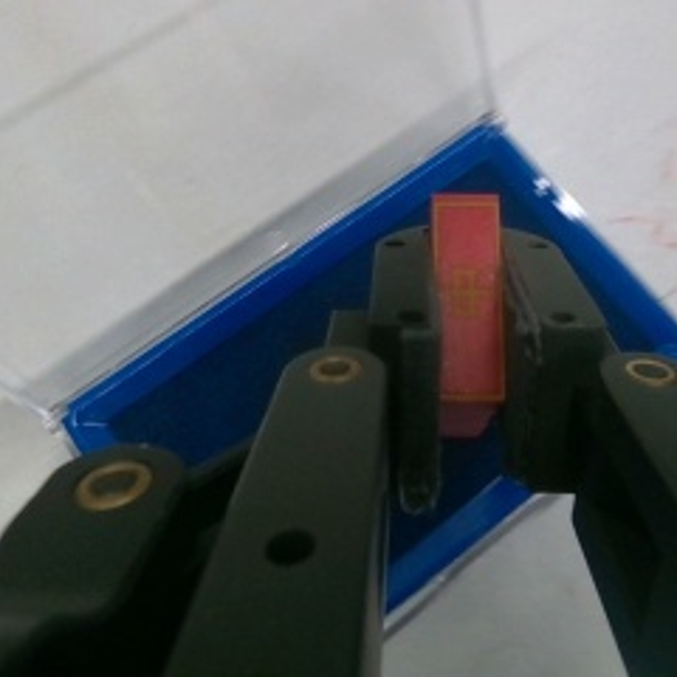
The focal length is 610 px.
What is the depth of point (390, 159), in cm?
18.0
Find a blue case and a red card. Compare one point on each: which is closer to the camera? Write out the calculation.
Blue case: pixel (244, 359), depth: about 14.9 cm
Red card: pixel (469, 303), depth: about 10.3 cm
Compare the depths: 10.3 < 14.9
Closer to the camera: red card
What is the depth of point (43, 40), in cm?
19.1
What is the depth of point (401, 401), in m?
0.09
